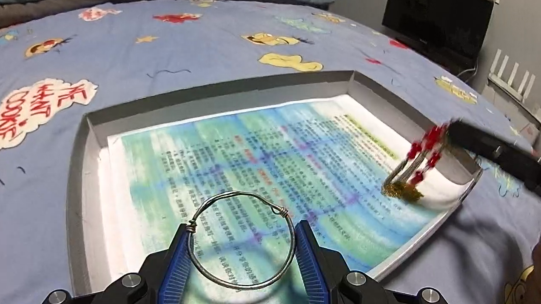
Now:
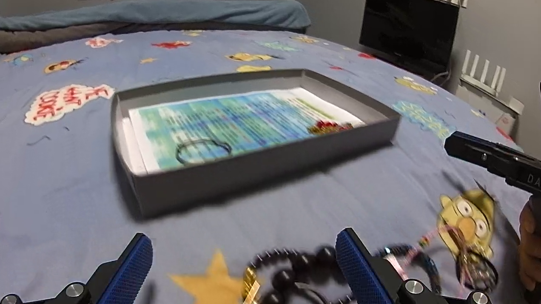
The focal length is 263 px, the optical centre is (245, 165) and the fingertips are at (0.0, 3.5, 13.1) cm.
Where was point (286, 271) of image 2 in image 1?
out of view
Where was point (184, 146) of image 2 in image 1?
[191, 228]
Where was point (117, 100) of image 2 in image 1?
[87, 125]
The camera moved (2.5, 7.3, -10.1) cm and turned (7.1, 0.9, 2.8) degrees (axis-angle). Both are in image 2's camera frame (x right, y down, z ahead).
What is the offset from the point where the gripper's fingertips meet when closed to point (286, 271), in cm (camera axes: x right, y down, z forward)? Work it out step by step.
Same point in image 1: out of view, so can't triangulate
Depth by eye ≈ 13.2 cm
Right of the camera ≈ 2.2 cm
Down from the camera ≈ 5.7 cm
Offset = (right, down, depth) - fingertips = (2.2, 5.7, 13.2) - (0.0, 3.5, 13.1) = (2.2, 2.2, 0.1) cm
If I closed now, would that point be between the fingertips? no
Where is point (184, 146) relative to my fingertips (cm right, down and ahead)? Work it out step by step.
Same point in image 1: (191, 228)
Lens distortion: small
Without the rotation = (191, 228) rotated by (-7.1, -0.9, -2.8) degrees = (189, 267)
Shift in y = 267 - 146 = 121 px
Pixels from centre = 267 - 165 = 102 px
Depth = (focal length * move down - pixels from centre * move ahead) / shift = (263 * 7.3 - 102 * (-10.1)) / 121 = (1919.9 - (-1030.2)) / 121 = 2950.1 / 121 = 24.4 cm
Right of the camera = (x - centre x) * depth / focal length = (184 - 245) * 24.4 / 263 = -5.7 cm
Down from the camera = (y - centre y) * depth / focal length = (146 - 165) * 24.4 / 263 = -1.8 cm
Offset = (right, down, depth) - fingertips = (-5.7, -1.8, 24.4) - (0.0, 3.5, 13.1) = (-5.7, -5.3, 11.3) cm
If I closed now, would that point be between the fingertips? no
